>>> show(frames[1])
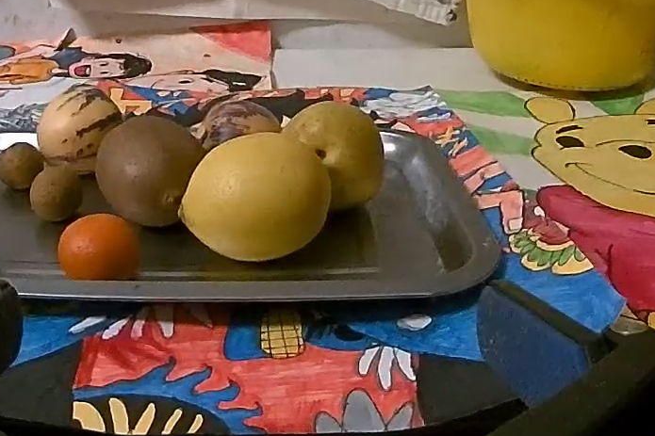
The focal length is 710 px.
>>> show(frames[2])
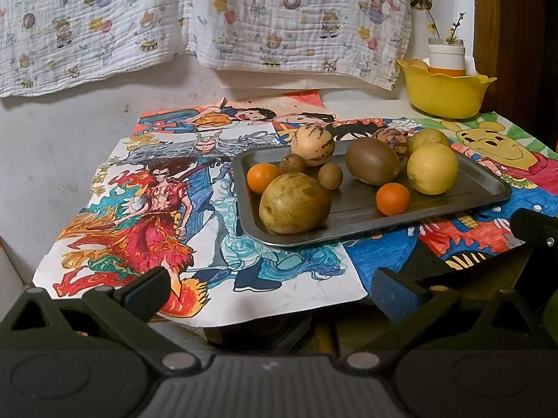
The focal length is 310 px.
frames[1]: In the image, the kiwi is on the left.
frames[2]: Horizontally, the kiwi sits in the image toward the right.
